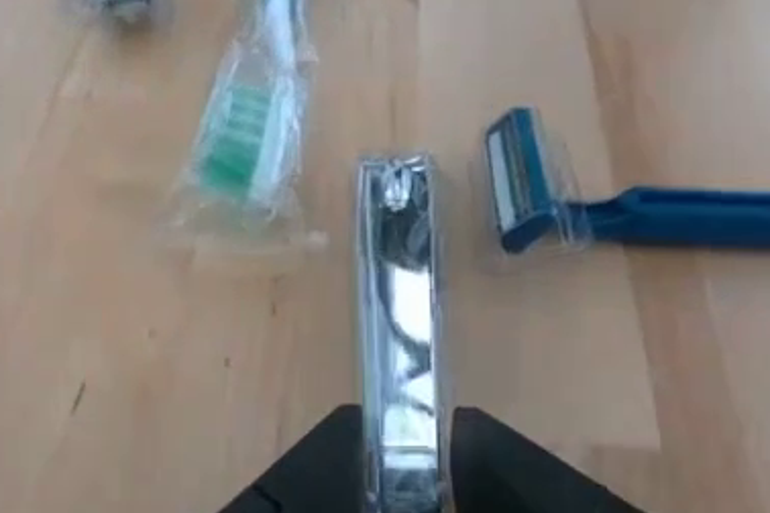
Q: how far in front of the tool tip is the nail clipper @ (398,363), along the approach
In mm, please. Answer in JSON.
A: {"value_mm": 11}
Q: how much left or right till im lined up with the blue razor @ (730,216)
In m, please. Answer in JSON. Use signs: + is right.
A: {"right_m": 0.066}
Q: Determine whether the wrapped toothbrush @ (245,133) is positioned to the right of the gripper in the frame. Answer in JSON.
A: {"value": false}
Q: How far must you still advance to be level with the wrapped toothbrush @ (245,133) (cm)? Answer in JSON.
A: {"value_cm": 5.3}
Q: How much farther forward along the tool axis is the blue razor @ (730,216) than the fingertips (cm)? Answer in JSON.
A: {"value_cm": 3.8}
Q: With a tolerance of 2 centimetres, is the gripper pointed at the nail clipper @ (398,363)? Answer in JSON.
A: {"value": true}
